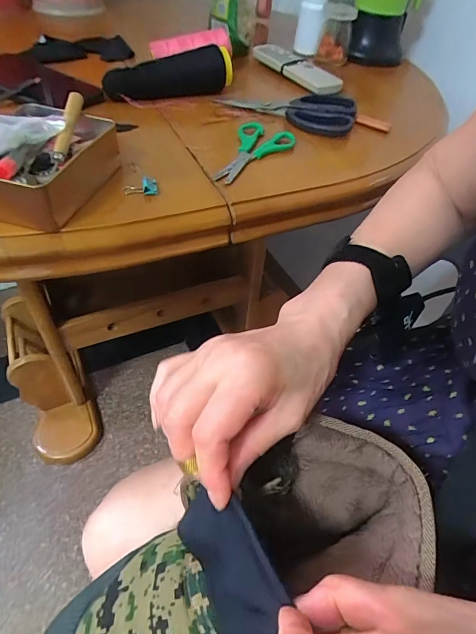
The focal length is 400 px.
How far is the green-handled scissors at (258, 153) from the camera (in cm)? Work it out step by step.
Edge pixels: (213, 179), (293, 134)
Real size across the line of sight ~ 9.5 cm
Apparent size = sqrt((293 - 213)**2 + (179 - 134)**2) = 92 px
Depth = focal length * real size / apparent size = 400 * 9.5 / 92 = 41.3 cm
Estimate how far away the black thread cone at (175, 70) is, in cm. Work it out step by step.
Edge pixels: (106, 95), (231, 65)
Real size across the line of sight ~ 16.2 cm
Apparent size = sqrt((231 - 106)**2 + (95 - 65)**2) = 129 px
Depth = focal length * real size / apparent size = 400 * 16.2 / 129 = 50.2 cm
